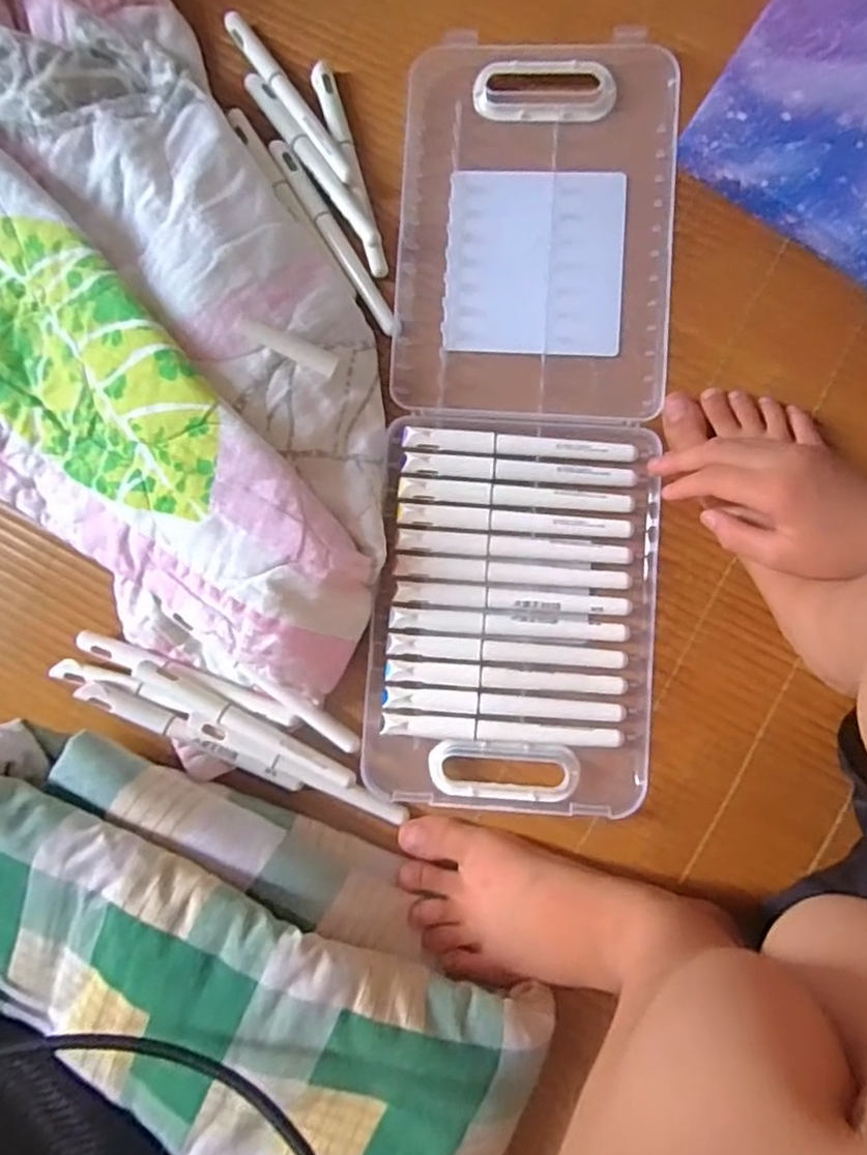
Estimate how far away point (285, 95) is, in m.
0.393
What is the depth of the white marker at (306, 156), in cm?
39.6
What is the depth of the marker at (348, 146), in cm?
39.8
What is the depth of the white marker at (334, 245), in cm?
39.8
